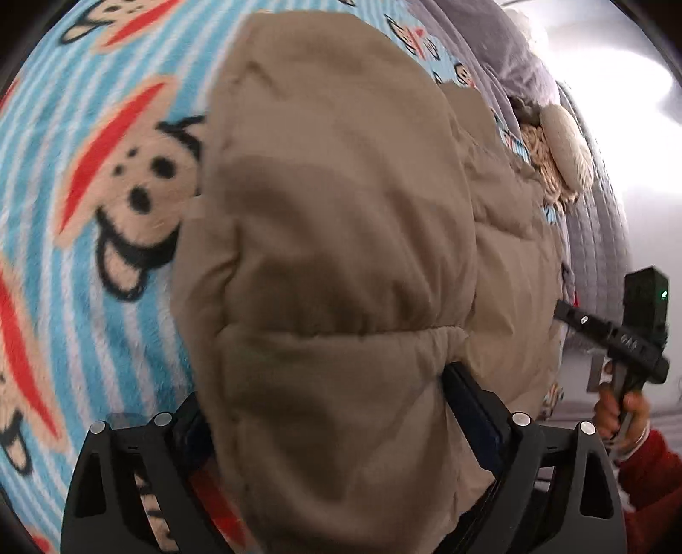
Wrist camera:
Given 10 centimeters, is pixel (406, 298) nearer the camera than that? Write 1 for yes and 0 for no.
Answer:
1
Estimate depth: pixel (217, 366). Measure in cm. Round it.
Answer:
Approx. 6 centimeters
Measure the straight-line distance from pixel (406, 298) to pixel (267, 272). Measure in cm. Round it.
Answer:
Approx. 4 centimeters
Estimate how far from the lens pixel (416, 207) is. Measure in cm. Round it.
Answer:
Approx. 8 centimeters
what depth is pixel (316, 242) at
Measure in cm. Round it.
Answer:
Approx. 6 centimeters
Judge whether pixel (209, 85) lies more than 14 centimeters away from the camera. Write 1 for yes and 0 for no.
Answer:
0
How far does pixel (267, 272) lie from the point of view of this shot (cm)? Round it.
Answer:
Approx. 6 centimeters
